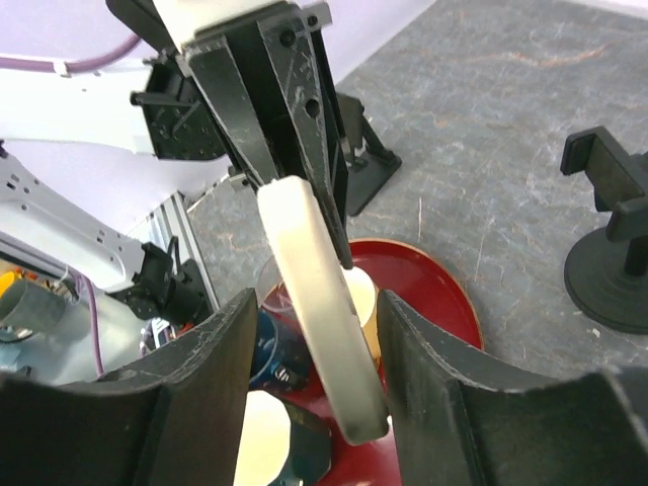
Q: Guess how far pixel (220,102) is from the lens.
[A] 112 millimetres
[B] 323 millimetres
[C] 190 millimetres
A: C
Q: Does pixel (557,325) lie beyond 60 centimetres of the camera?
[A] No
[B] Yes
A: A
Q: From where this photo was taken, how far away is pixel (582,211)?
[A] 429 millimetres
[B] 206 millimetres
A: A
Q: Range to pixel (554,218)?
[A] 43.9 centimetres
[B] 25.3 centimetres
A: A
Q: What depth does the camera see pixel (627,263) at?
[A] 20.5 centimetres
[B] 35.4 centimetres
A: B
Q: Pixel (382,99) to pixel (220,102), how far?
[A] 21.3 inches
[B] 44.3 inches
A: A
